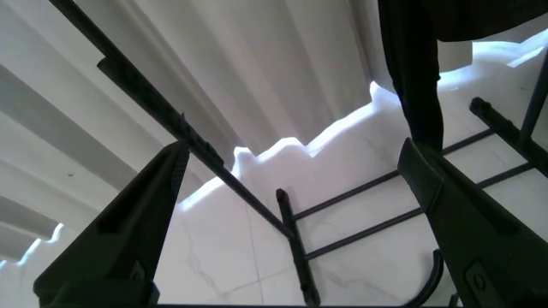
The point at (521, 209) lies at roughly 68.5 centimeters from the camera.
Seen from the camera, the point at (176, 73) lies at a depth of 89.0 centimeters.
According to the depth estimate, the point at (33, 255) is 140.2 centimeters from the camera.
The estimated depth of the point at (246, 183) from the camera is 110.6 centimeters.
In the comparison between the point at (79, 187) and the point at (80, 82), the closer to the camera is the point at (80, 82).
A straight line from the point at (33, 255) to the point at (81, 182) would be 71.9 centimeters long.
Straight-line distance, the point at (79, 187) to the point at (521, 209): 143.7 centimeters.
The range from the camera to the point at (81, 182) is 106.1 centimeters.
